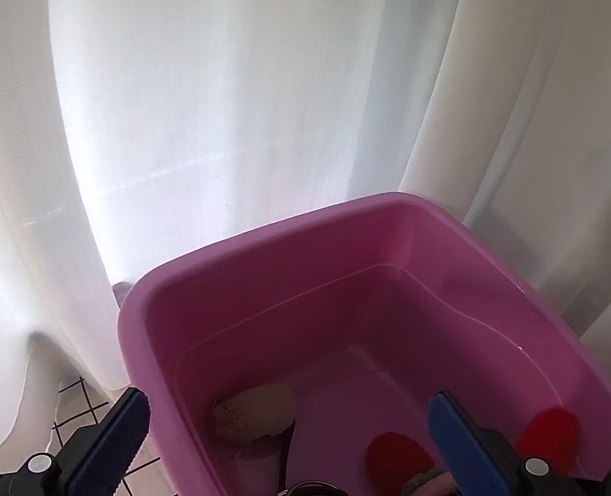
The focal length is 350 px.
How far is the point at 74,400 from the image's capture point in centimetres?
27.2

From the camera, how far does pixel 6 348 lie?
0.197 meters

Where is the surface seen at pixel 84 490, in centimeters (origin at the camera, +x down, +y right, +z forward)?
(5.4, -5.1, 5.4)

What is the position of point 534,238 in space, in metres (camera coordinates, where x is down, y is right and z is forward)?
(-0.017, 0.238, 0.309)

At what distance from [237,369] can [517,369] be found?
22.3 centimetres

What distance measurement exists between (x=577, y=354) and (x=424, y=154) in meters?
0.194

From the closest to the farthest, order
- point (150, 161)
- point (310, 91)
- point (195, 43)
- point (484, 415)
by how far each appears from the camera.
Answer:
point (195, 43) < point (150, 161) < point (310, 91) < point (484, 415)

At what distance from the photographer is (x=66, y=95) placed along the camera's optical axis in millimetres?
138

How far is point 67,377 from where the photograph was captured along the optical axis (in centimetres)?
28.2

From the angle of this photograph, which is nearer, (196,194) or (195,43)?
(195,43)

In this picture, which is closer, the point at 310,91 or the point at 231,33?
the point at 231,33

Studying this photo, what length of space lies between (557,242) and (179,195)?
0.335 m

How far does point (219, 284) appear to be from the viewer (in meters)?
0.197

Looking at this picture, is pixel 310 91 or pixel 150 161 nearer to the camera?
pixel 150 161

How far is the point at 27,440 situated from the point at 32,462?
26.1 cm

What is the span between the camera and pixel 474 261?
0.801 feet

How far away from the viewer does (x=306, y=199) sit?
28.2 cm

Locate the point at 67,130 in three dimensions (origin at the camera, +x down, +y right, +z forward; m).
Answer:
(-0.068, -0.125, 0.149)

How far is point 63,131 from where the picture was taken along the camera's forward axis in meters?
0.124

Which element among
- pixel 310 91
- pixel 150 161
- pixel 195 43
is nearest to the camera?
pixel 195 43

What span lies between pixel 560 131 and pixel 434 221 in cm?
17.0

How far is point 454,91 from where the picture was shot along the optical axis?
226 millimetres

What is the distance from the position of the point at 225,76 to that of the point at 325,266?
14.6cm
